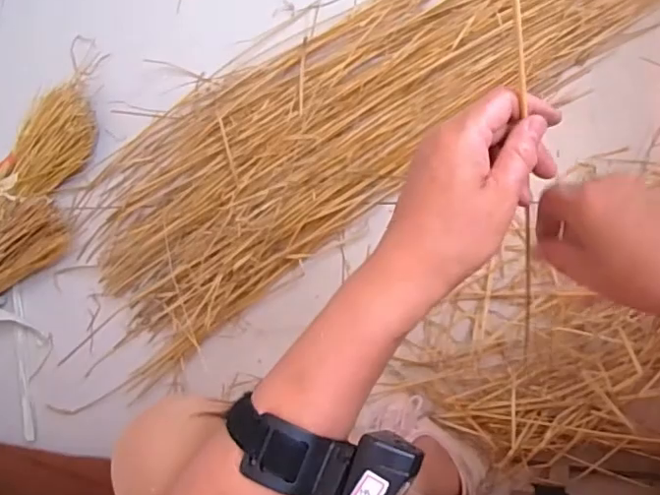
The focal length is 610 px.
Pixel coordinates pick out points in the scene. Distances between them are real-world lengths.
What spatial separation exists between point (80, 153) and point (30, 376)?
380 mm

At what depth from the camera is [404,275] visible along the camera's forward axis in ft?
0.982

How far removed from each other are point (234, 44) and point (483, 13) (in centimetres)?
35.7

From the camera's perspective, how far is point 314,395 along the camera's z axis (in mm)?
298

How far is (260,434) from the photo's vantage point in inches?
11.72

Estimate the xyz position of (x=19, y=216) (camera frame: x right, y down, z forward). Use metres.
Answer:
(-0.495, -0.042, 0.859)

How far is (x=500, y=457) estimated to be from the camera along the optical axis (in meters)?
0.654

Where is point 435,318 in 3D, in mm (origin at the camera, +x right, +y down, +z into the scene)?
(125, 86, 717)

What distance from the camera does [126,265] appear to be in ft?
2.763

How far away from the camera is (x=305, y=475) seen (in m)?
0.294

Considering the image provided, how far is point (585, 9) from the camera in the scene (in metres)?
0.646

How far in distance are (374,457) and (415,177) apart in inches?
5.72

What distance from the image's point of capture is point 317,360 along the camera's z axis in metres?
0.301

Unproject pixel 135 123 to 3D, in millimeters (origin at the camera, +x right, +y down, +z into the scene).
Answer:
(-305, -182, 885)

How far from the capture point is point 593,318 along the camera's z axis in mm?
628
